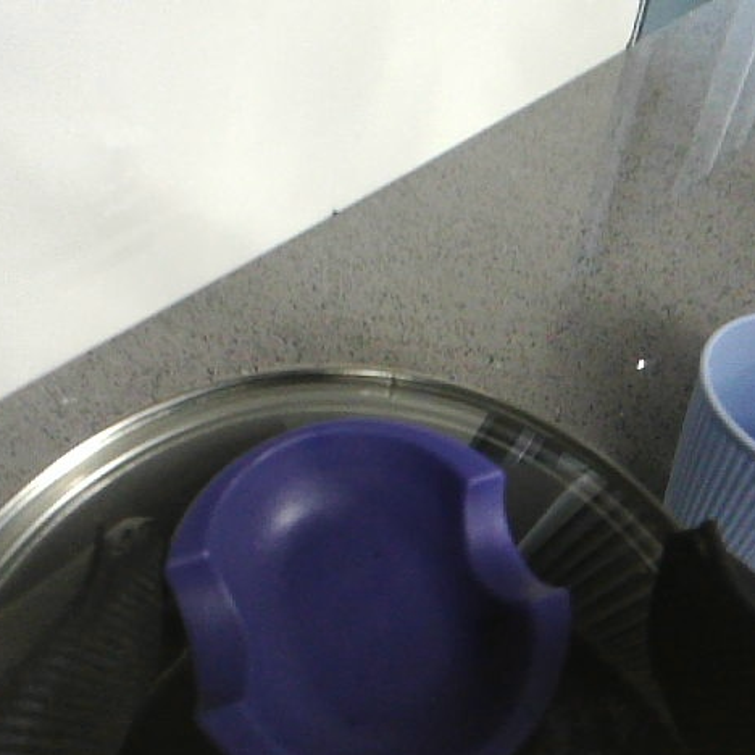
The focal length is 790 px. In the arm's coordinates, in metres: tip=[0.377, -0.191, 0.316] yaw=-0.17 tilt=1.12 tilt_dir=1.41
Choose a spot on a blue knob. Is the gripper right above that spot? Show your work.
Blue knob: at (360, 599)
Going straight down, the gripper lands at: (411, 625)
Gap right in the picture ≈ -0.008 m
Gap up in the picture ≈ 0.005 m
Picture right, in the arm's axes = (cos(yaw), sin(yaw)) = (cos(-0.17), sin(-0.17)) = (0.986, -0.169)
Picture up, in the arm's axes = (-sin(yaw), cos(yaw)) = (0.169, 0.986)
Move = gap right × picture right + gap up × picture up = -0.008 × (0.986, -0.169) + 0.005 × (0.169, 0.986) = (-0.007, 0.006) m
Target = tip + move = (0.377, -0.191) + (-0.007, 0.006) = (0.370, -0.185) m
Distance to move = √((-0.007)² + 0.006²) = 0.009 m
Lined up (within 0.02 m)? 0.009 < 0.02, so yes
